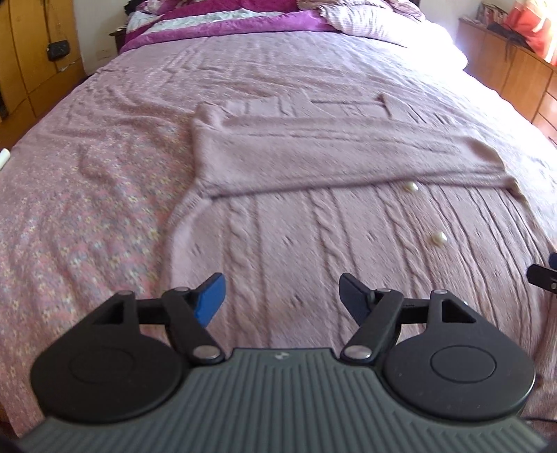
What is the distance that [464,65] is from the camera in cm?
104.9

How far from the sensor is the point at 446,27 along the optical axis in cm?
152.0

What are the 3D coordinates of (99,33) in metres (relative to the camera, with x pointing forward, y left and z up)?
(1.396, 1.601, 1.583)

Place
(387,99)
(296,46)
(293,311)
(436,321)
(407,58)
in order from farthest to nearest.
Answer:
(407,58), (296,46), (387,99), (293,311), (436,321)

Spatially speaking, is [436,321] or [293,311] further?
[293,311]

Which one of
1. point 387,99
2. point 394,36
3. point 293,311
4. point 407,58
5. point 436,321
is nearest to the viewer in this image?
point 436,321

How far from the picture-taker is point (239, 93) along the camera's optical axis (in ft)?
1.334

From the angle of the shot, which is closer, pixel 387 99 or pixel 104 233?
pixel 104 233

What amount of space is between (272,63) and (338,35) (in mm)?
678

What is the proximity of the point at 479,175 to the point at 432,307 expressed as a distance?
0.965ft

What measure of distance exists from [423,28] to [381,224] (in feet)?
4.632

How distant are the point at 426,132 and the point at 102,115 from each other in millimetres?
556

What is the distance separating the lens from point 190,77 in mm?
493

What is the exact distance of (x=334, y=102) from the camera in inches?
15.09

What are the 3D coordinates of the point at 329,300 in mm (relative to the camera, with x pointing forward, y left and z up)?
(175, -33, -61)

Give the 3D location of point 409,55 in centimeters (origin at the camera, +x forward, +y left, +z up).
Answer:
(85.3, -54.2, 67.5)

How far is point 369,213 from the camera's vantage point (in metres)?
0.228

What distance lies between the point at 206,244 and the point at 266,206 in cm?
6.2

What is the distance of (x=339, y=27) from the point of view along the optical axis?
3.100 feet

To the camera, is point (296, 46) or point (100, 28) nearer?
point (296, 46)

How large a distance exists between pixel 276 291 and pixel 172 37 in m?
1.247

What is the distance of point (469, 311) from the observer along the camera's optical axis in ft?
0.228

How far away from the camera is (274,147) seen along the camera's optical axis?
0.875 feet
